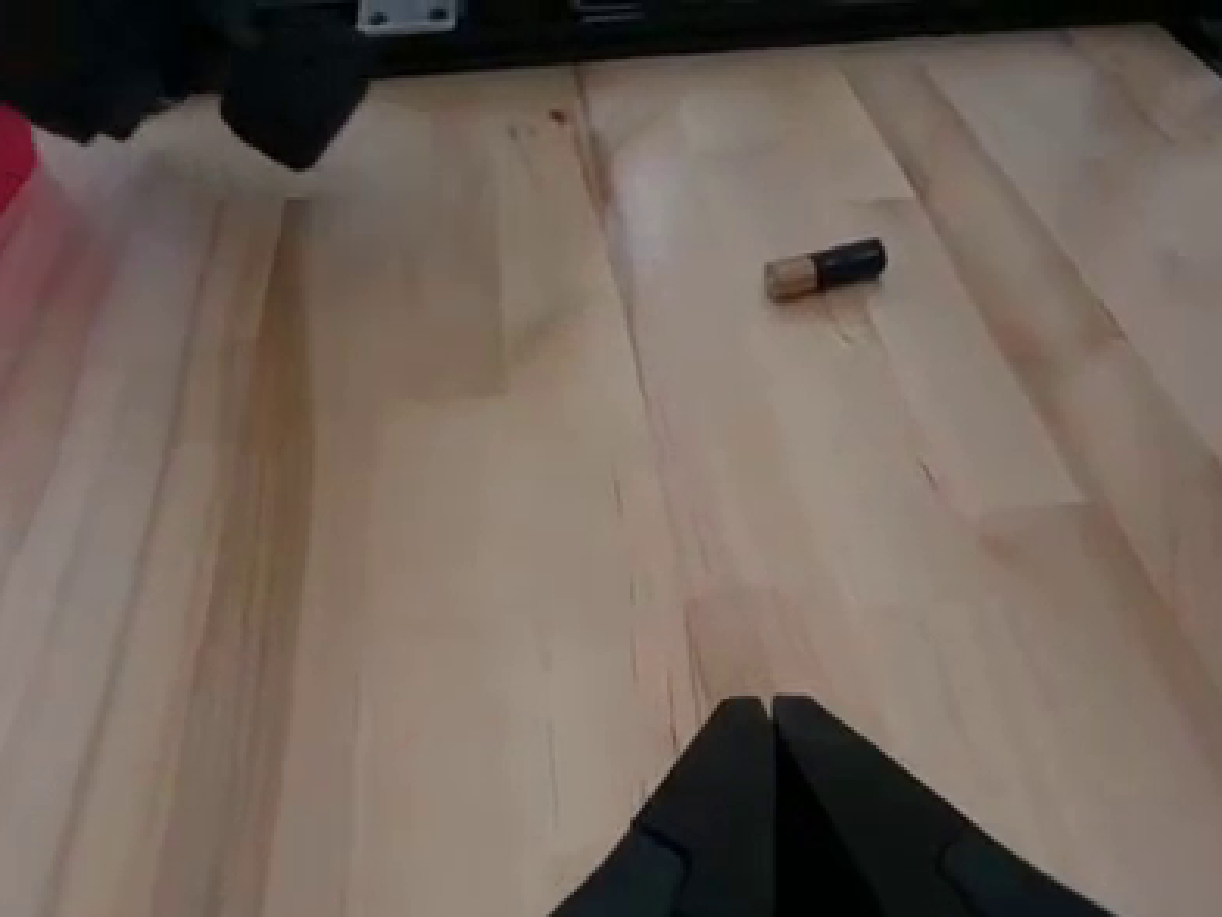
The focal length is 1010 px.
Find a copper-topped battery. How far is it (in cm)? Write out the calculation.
Location: (849, 263)
Edge pixels: (765, 284), (883, 256)
Apparent size = sqrt((883 - 765)^2 + (284 - 256)^2) = 121 px
True size ≈ 4.9 cm
Distance = focal length * true size / apparent size = 1010 * 4.9 / 121 = 40.9 cm
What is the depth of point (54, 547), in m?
0.311
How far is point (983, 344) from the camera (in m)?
0.375
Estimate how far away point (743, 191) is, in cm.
44.7
